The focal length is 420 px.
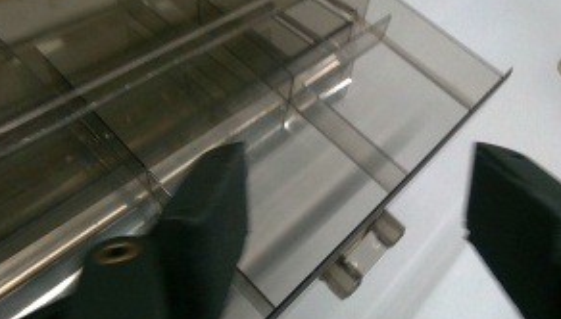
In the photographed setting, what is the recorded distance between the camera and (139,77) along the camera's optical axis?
151 mm

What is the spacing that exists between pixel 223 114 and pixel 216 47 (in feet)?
0.132

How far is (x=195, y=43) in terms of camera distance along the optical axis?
0.531ft

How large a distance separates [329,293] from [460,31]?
26.1 centimetres

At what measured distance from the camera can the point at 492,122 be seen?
11.53 inches

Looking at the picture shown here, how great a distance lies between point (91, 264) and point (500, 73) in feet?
0.604

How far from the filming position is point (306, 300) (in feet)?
0.707

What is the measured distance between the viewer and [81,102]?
0.464ft

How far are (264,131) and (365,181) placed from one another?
7.2 cm

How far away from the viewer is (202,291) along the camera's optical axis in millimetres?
74

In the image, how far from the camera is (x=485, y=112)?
298 mm

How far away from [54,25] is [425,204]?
0.246 meters

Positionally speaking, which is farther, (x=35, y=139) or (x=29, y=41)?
(x=29, y=41)

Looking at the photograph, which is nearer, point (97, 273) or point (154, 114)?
point (97, 273)

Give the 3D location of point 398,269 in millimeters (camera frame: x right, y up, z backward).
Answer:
(66, -61, -227)

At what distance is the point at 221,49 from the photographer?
0.557 feet

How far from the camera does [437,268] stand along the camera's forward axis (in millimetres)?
229

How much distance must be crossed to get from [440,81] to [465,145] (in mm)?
90

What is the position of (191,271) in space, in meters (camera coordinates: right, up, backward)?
(-0.015, -0.019, -0.073)

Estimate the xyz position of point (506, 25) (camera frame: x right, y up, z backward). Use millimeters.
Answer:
(208, 123, -360)

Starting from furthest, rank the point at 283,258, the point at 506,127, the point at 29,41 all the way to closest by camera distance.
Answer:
1. the point at 506,127
2. the point at 29,41
3. the point at 283,258

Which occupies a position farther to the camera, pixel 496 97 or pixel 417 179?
pixel 496 97

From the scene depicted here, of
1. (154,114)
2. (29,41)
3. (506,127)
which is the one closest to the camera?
(154,114)
